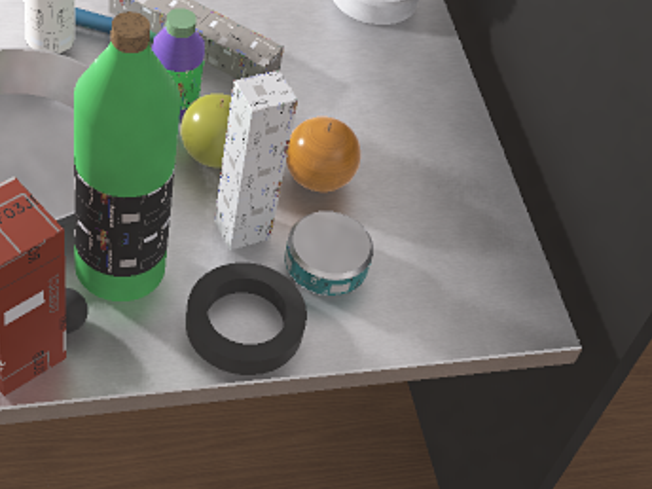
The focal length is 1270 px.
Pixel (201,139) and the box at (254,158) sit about 0.4 feet from each other.
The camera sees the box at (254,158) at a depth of 3.8 feet.
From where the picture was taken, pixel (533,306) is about 4.2 feet away.
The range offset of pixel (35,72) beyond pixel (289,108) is 0.7 feet.
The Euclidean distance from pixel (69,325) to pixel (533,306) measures 1.5 feet.
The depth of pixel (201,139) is 4.2 feet.
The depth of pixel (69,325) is 3.8 feet.
